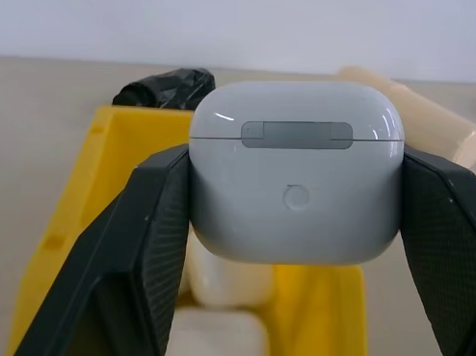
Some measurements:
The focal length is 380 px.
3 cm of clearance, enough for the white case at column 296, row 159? Nope.
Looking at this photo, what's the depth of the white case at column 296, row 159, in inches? 3.4 in.
